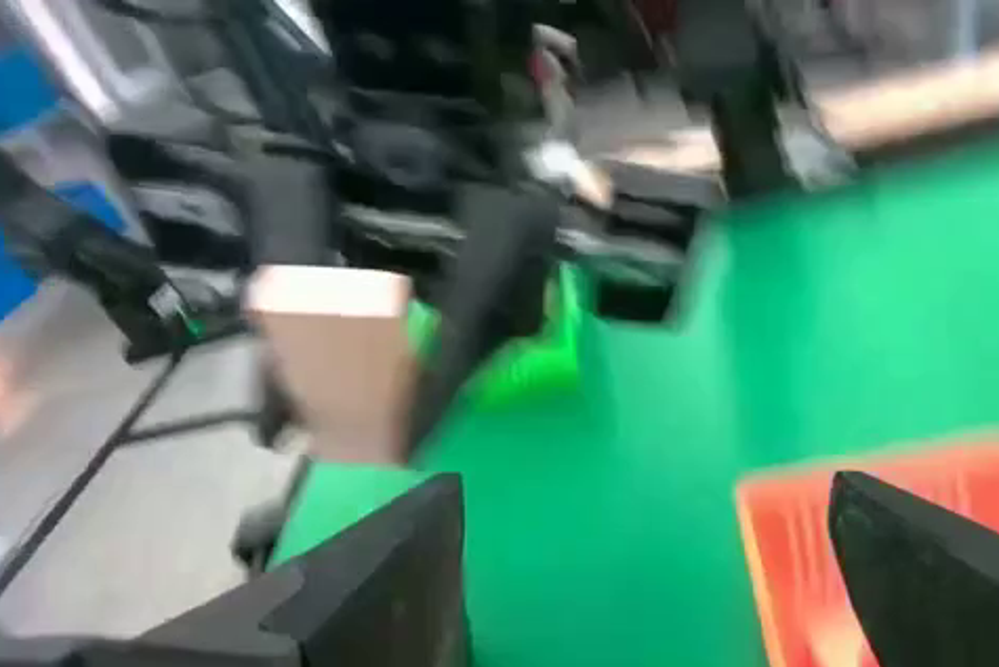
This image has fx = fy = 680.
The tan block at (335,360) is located 8.4 cm from the end effector's fingertips.
